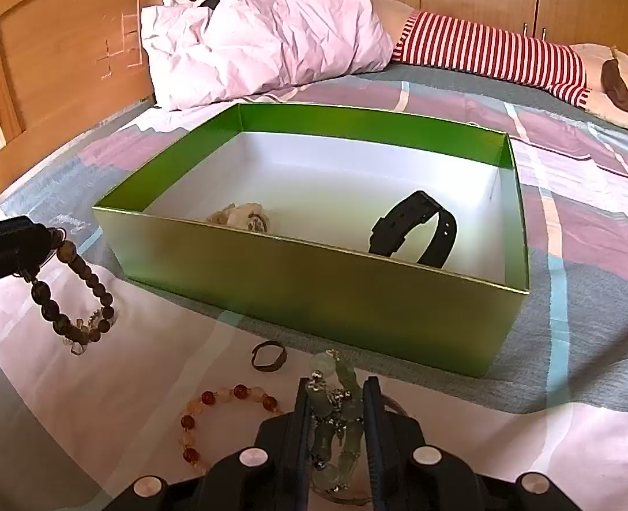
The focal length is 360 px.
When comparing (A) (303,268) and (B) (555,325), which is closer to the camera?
(A) (303,268)

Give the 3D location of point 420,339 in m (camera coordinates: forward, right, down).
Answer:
(0.175, 0.055, 0.043)

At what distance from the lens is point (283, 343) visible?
0.208 meters

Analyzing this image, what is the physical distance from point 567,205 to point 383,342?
28.1 centimetres

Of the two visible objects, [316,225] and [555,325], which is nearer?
[555,325]

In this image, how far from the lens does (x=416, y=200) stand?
0.646 ft

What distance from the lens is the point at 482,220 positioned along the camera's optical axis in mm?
289

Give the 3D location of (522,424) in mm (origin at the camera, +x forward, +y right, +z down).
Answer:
(151, 112, 88)

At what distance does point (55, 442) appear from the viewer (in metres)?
0.157

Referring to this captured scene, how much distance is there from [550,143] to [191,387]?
0.565 m

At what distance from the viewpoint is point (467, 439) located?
0.151 meters

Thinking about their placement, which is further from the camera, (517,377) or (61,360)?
(61,360)

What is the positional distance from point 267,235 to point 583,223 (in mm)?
314

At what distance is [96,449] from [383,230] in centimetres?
21.4

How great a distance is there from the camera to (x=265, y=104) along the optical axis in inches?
13.47

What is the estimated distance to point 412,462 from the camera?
0.217 feet

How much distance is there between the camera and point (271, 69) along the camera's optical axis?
2.005 ft

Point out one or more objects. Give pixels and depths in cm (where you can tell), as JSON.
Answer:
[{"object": "black band", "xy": [415, 229]}, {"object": "bedsheet", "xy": [578, 443], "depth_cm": 13.5}, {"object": "dark brown bead bracelet", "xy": [72, 291]}, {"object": "small dark ring", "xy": [267, 355]}, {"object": "pale green bead bracelet", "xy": [335, 431]}, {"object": "amber bead bracelet", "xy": [225, 420]}]
